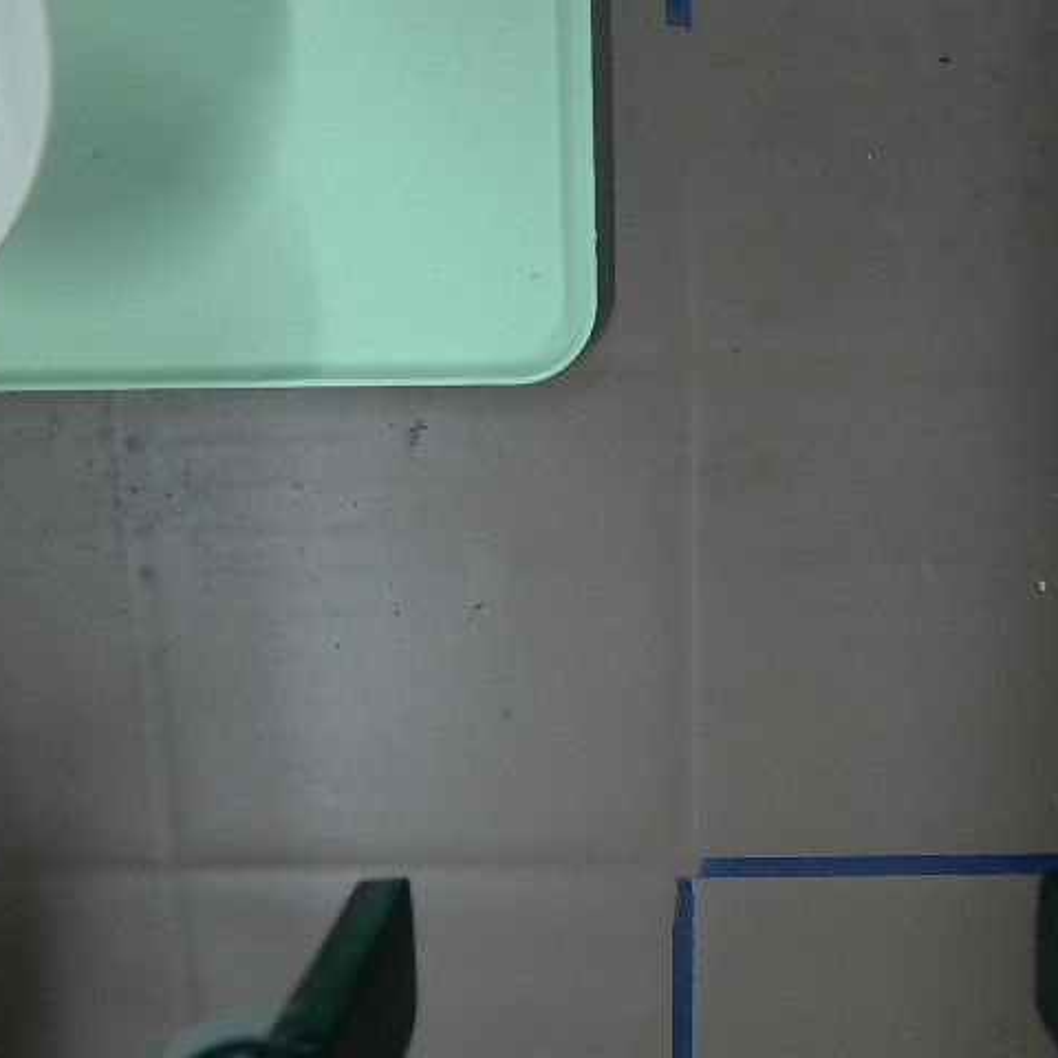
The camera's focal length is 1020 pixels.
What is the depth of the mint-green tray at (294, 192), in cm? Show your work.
True span ≈ 23.4 cm
Edges: (34, 195), (594, 195)
Span in pixels = 594 − 34 = 560 px
Distance from the camera = focal length × true span / span in pixels = 1020 × 23.4 / 560 = 42.6 cm
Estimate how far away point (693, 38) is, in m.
0.414
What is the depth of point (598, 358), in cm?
43.8
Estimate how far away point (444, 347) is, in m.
0.436
